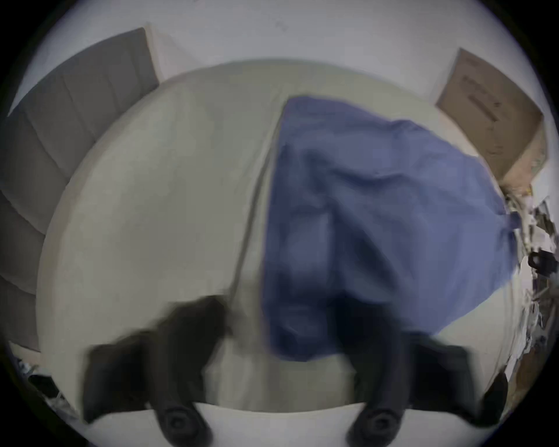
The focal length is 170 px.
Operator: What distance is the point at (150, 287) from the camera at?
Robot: 9.7 centimeters
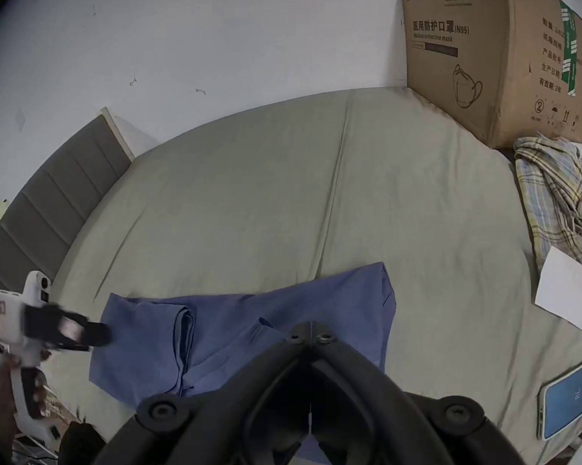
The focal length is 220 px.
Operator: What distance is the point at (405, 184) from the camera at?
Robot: 31.9 centimeters
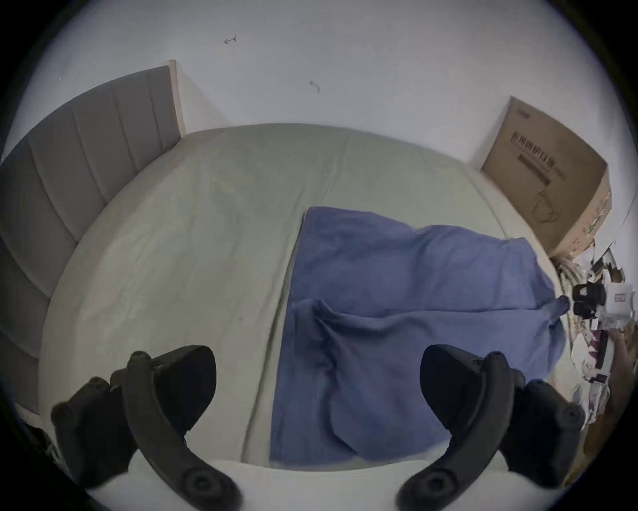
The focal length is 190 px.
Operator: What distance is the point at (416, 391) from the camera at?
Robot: 14.2 centimeters
